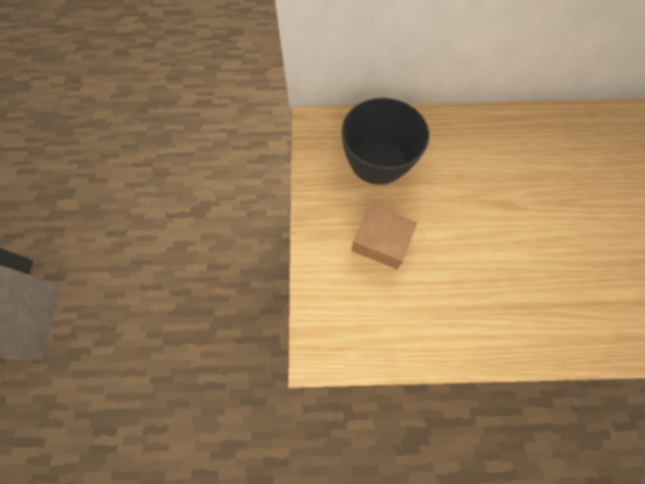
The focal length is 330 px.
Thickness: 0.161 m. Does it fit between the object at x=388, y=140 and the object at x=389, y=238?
no
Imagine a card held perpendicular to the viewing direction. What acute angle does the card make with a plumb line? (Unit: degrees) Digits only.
69
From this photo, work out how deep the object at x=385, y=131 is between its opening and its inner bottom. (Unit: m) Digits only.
0.129
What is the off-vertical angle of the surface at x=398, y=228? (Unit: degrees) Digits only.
90
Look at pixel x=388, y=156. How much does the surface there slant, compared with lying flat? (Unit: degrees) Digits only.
0
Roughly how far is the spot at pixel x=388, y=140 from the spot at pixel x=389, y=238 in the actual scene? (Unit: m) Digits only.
0.372
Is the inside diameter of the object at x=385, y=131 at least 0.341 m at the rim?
no
